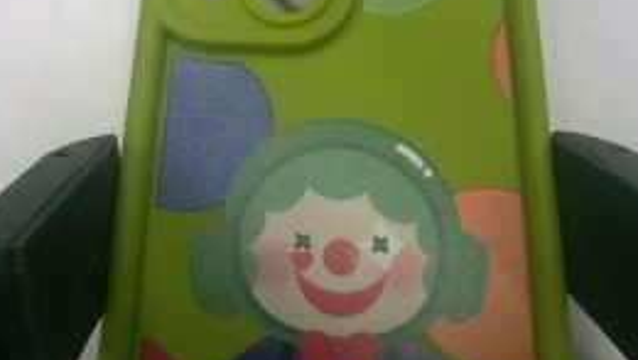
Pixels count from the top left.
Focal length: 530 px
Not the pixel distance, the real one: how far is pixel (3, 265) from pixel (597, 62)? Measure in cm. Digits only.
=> 10.8
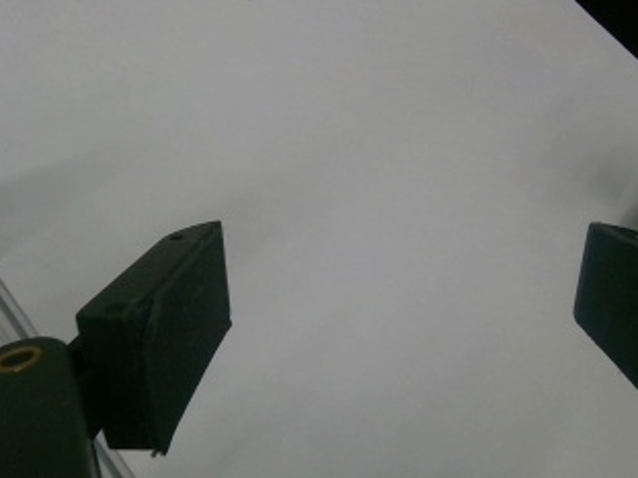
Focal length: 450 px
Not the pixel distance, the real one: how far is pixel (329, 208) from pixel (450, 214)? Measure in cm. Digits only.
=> 8.3
